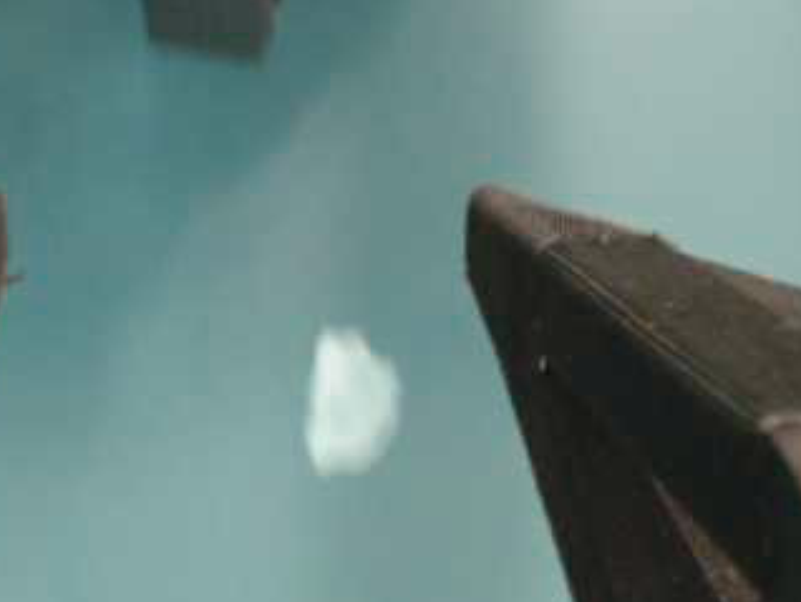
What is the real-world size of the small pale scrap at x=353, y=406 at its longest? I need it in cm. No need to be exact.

2 centimeters

